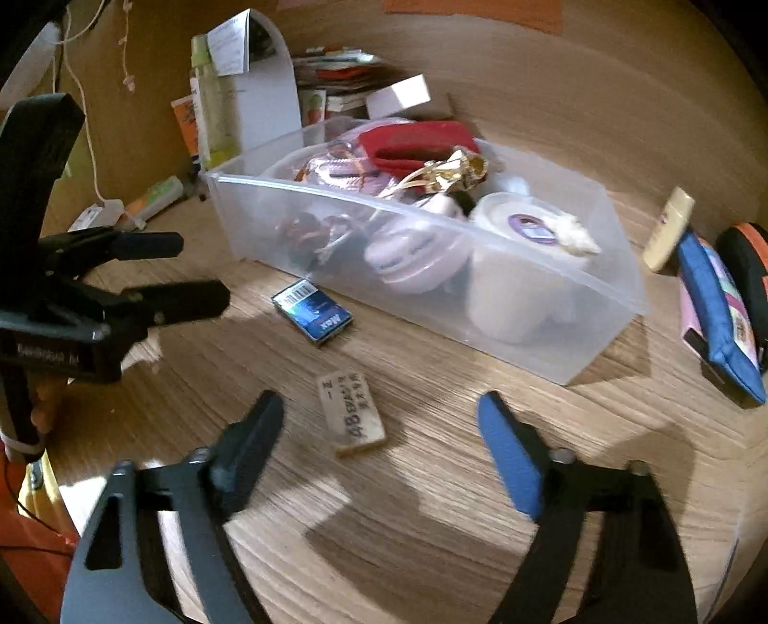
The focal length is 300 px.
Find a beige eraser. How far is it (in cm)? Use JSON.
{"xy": [353, 413], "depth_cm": 12.8}
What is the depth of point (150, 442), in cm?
11.8
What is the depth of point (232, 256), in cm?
22.1
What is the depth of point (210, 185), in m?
0.162
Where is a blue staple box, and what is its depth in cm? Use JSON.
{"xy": [313, 312], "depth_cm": 17.2}
